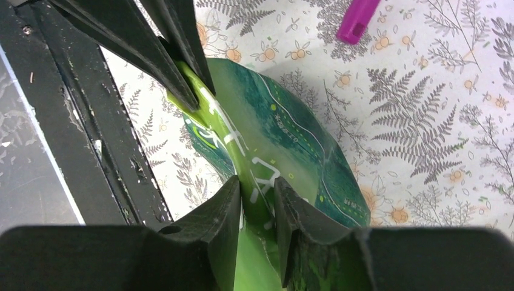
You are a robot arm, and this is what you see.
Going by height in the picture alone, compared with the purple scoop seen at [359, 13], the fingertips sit lower.
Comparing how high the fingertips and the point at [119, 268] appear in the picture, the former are higher.
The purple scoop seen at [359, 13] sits 22.7 cm from the gripper's fingertips.
